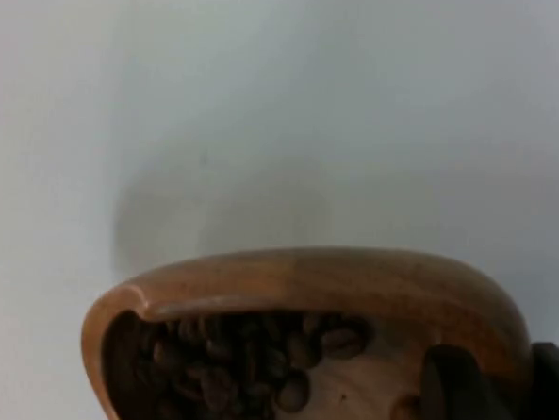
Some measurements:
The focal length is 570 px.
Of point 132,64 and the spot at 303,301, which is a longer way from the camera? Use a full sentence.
Looking at point 132,64 and the spot at 303,301, the one further back is point 132,64.
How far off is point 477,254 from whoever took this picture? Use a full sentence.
From the lens, point 477,254 is about 16 centimeters away.
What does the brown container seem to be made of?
It seems to be made of wood.
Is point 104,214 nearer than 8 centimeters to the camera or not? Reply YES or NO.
NO
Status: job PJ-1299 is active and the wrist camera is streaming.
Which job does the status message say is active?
The active job is PJ-1299.
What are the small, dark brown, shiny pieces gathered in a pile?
They look like roasted coffee beans.
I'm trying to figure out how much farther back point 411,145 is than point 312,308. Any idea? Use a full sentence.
Along the optical axis, point 411,145 is offset behind point 312,308 by 5 centimeters.
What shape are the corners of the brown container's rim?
The corners of the rim are rounded.
